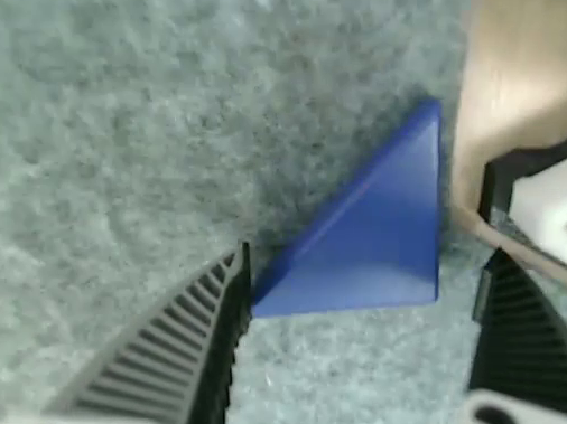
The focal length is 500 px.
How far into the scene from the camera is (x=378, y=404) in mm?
144

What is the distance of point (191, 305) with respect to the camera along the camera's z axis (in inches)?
4.03

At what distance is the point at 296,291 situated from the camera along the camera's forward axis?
0.12 meters

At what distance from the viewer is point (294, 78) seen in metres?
0.11

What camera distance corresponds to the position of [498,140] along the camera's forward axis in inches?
4.36

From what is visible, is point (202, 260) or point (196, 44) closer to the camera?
point (196, 44)

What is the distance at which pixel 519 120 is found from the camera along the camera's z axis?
10.9 cm

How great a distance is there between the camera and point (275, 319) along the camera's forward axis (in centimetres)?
13.3

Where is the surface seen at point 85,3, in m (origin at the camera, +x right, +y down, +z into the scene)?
(-0.039, -0.041, 0.101)

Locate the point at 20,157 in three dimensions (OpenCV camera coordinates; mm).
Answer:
(-58, -12, 115)

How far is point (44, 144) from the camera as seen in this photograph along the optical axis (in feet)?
0.37

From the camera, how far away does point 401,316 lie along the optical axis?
132mm

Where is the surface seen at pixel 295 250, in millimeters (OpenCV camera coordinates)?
(3, 9, 118)

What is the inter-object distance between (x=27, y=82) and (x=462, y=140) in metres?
0.09

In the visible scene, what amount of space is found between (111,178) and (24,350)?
2.20 inches

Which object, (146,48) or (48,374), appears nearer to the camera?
(146,48)

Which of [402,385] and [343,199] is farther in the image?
[402,385]

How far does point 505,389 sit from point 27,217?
0.351ft

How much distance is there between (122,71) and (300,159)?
0.04 m

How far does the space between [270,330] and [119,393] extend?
56mm
